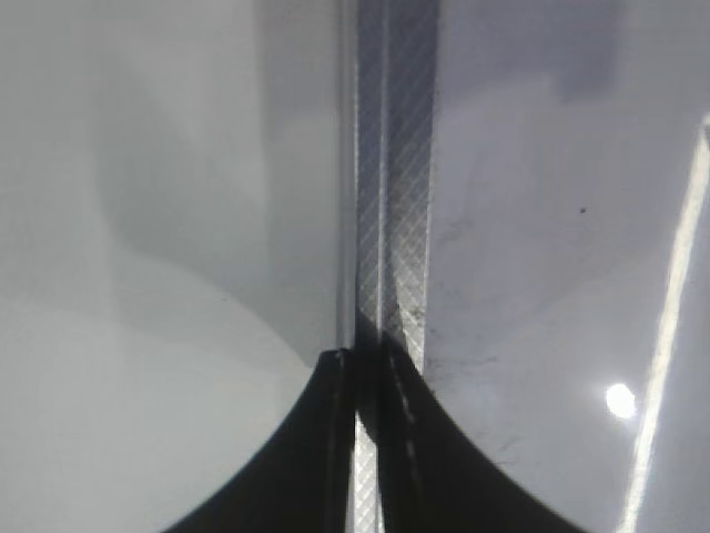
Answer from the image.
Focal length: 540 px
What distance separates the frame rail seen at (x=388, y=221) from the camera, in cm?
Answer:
11.4 cm
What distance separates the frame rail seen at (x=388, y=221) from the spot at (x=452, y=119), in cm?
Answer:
2.5 cm
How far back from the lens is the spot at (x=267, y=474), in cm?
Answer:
7.3 cm
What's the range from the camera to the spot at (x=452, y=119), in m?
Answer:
0.114 m
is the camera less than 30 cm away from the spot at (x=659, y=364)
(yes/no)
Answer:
Yes
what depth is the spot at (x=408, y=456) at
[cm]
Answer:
7.8 cm
